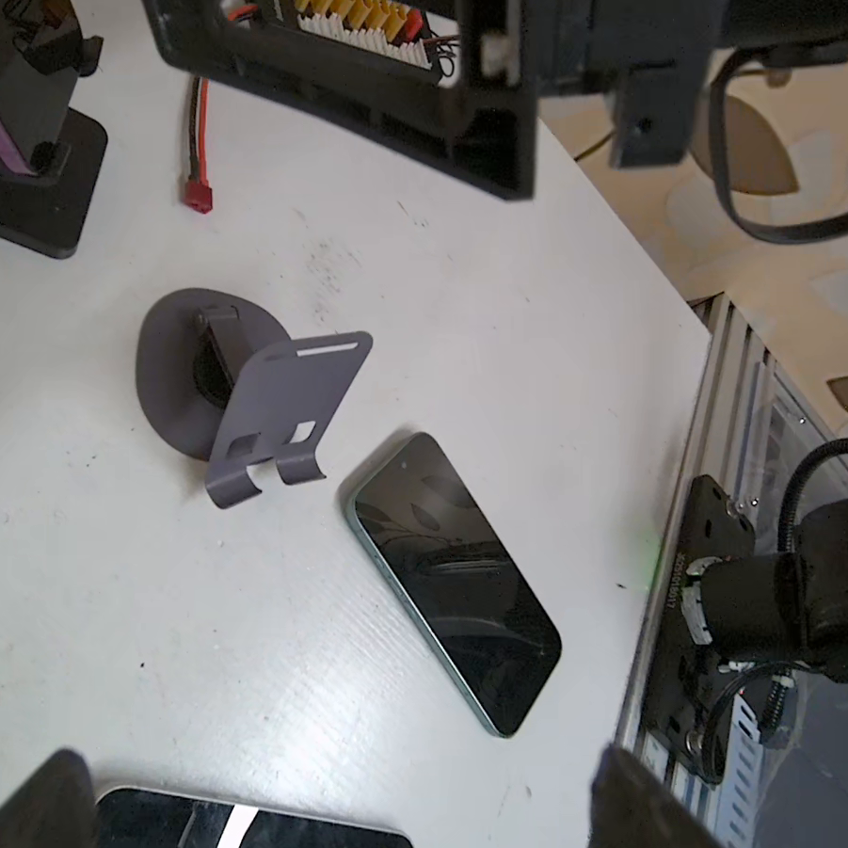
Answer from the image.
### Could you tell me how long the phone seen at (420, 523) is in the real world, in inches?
5.7

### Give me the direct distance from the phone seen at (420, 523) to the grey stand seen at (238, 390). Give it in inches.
5.5

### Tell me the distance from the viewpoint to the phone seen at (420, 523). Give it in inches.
13.0

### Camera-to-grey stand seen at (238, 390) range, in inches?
9.1

